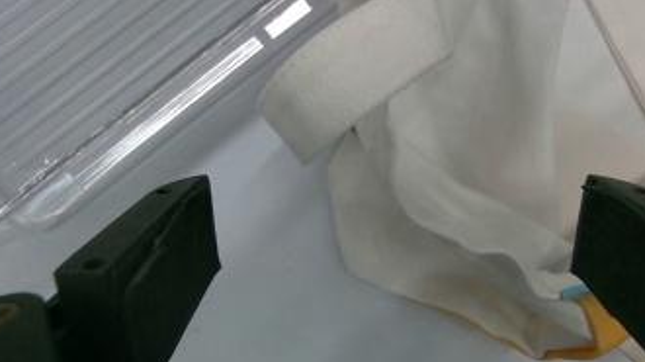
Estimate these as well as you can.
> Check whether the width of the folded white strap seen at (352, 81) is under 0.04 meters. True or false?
true
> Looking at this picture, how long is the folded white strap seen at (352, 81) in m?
0.06 meters
